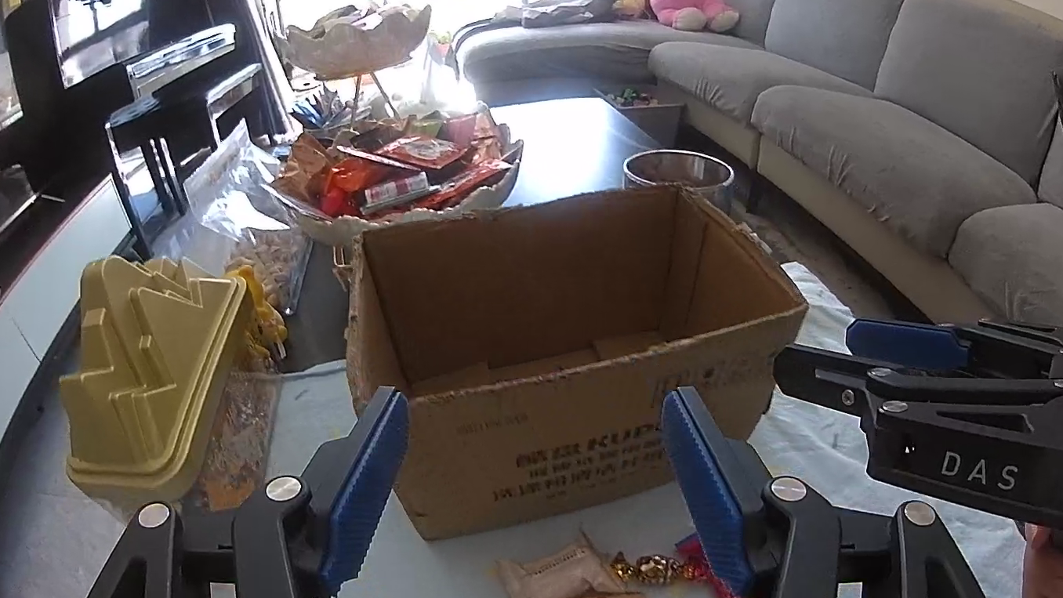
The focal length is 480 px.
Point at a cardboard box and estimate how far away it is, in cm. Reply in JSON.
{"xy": [534, 334], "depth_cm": 37.7}
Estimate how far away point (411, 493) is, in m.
0.228
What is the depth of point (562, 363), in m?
0.390
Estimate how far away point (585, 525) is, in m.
0.281
